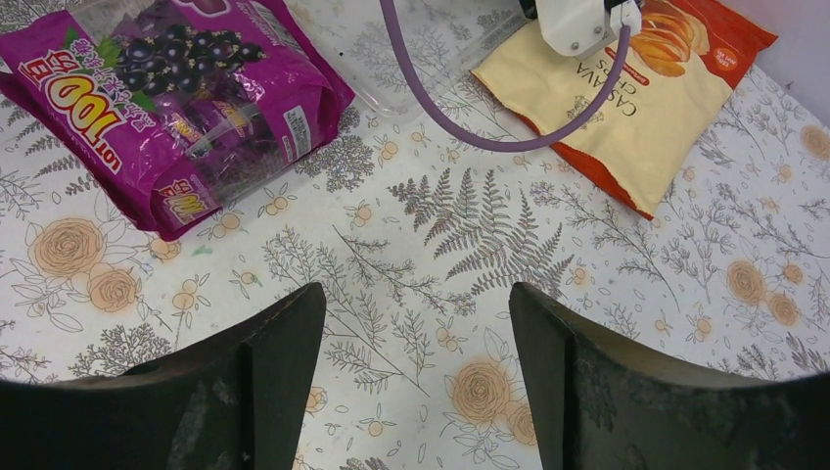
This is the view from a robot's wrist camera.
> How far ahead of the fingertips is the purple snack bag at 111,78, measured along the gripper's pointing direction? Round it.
14 cm
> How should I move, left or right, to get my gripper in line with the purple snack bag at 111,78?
left
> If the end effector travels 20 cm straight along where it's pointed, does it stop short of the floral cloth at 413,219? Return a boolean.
false
